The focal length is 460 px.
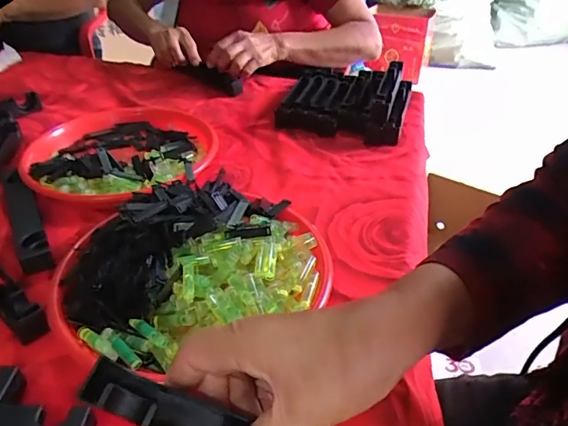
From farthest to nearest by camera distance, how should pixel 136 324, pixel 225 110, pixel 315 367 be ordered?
pixel 225 110, pixel 136 324, pixel 315 367

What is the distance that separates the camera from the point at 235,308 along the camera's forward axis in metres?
0.394

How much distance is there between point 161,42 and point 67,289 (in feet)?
1.875

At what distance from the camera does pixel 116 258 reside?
407 mm

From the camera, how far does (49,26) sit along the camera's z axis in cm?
104.1

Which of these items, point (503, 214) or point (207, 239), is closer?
point (503, 214)

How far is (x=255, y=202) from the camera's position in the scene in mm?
505

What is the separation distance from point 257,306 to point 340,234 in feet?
0.540

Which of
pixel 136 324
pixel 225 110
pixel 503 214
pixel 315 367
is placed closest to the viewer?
pixel 315 367

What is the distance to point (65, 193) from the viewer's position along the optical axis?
53.2cm

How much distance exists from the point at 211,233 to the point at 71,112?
1.483 ft

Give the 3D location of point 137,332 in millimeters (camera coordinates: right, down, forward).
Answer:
(-121, 99, 381)

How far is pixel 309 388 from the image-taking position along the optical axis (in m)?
0.224

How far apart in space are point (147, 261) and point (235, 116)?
0.409 metres

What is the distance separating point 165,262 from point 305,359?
22.9 cm

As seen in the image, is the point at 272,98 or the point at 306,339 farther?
the point at 272,98

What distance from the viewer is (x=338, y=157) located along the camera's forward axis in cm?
67.3

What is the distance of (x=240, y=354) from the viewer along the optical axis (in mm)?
238

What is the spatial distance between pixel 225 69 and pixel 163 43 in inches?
4.83

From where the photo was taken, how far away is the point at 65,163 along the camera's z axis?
1.870 ft

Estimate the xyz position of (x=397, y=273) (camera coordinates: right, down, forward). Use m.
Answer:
(0.117, 0.063, 0.479)

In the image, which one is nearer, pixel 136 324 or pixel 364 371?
pixel 364 371

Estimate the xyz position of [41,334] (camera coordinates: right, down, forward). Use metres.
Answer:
(-0.212, 0.106, 0.403)
